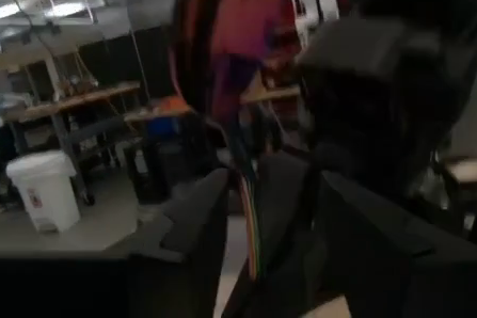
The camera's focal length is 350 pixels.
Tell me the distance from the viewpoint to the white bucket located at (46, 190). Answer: 2.739 meters or so.
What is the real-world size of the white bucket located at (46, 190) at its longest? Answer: Somewhere around 0.680 meters.
